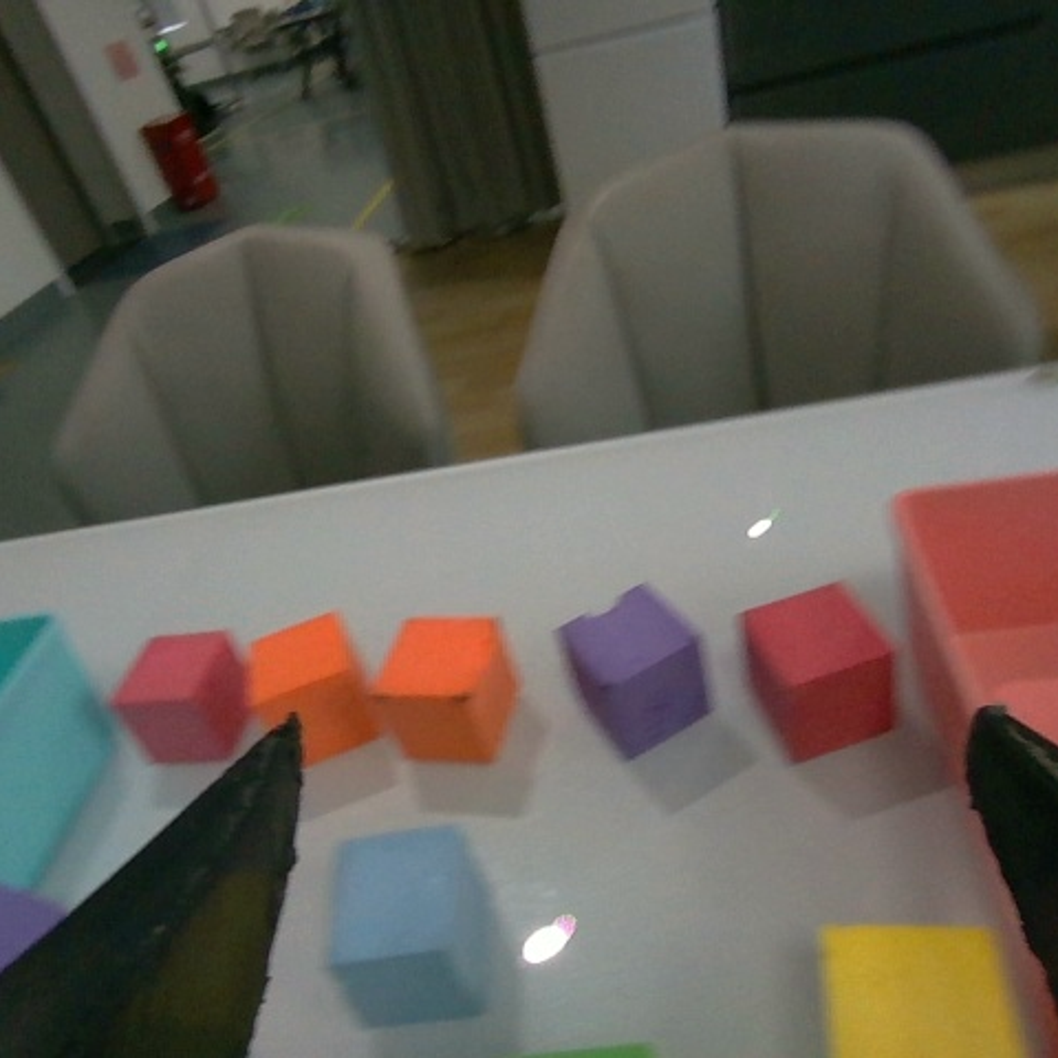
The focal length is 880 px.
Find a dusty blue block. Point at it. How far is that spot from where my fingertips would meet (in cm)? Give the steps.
Where the fingertips would meet: at (595, 736), depth: about 10.0 cm
Dusty blue block: at (408, 946), depth: about 36.6 cm
Forward = object depth - fingertip depth = 36.6 - 10.0 = 26.6 cm
Right of the fingertips: about -5.7 cm
Down from the fingertips: about 14.8 cm
Distance = sqrt(forward^2 + right^2 + down^2) = sqrt(26.6^2 + (-5.7)^2 + 14.8^2) = 31.0 cm
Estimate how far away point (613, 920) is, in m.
0.41
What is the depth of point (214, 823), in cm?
8.1
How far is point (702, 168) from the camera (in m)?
0.88
